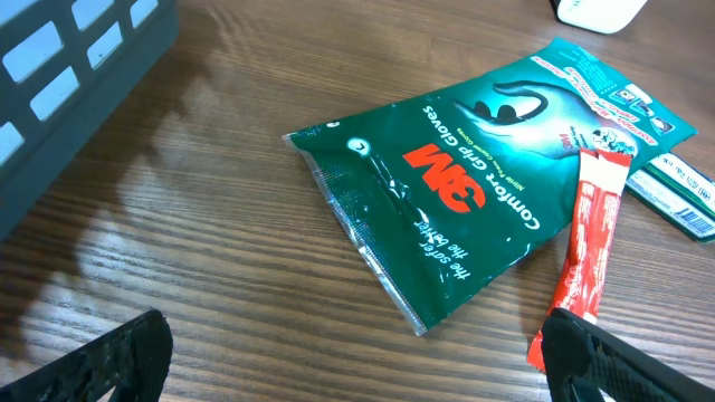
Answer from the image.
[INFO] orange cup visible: no
